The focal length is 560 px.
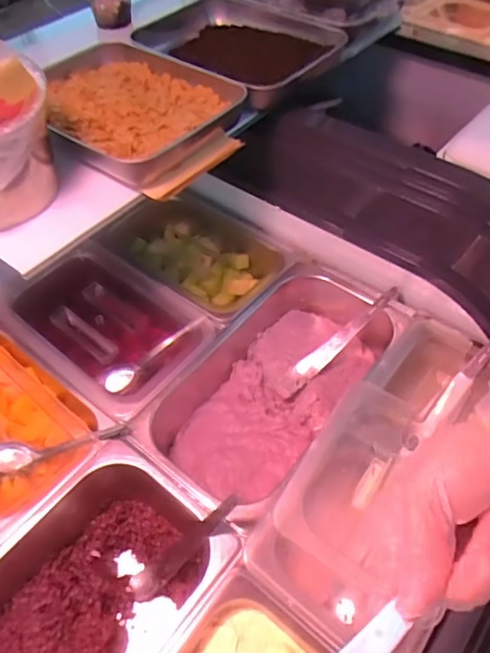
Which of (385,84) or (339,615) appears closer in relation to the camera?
(339,615)

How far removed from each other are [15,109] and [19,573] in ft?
1.465

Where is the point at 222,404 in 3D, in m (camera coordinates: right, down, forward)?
(-0.027, 0.093, 0.678)

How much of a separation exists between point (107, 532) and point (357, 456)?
0.275m

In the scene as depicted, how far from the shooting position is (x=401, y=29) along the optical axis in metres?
0.884

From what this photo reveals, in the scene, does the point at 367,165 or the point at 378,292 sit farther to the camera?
the point at 378,292

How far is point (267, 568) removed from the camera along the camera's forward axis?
0.503 m

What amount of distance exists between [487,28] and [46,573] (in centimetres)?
149.1

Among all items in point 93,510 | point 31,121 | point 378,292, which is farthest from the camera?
point 378,292

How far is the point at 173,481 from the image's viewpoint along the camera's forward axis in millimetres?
556

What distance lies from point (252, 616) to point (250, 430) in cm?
20.5

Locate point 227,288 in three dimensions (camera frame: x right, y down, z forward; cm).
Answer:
(-2.5, -5.3, 78.0)

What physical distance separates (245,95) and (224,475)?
41.9 centimetres

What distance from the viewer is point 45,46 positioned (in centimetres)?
85.2

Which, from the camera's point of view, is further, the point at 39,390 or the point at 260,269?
the point at 260,269

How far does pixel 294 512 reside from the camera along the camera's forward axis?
0.523m

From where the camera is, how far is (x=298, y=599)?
0.490 metres

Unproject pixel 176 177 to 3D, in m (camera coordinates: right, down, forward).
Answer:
(-0.071, -0.155, 0.572)

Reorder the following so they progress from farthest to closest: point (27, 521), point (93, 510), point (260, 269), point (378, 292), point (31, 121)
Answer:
point (260, 269) → point (378, 292) → point (93, 510) → point (27, 521) → point (31, 121)

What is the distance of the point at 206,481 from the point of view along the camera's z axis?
2.051ft

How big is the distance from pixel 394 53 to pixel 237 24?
24.4 cm

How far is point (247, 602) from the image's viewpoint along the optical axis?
1.622ft

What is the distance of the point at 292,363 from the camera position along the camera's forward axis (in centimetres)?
70.2
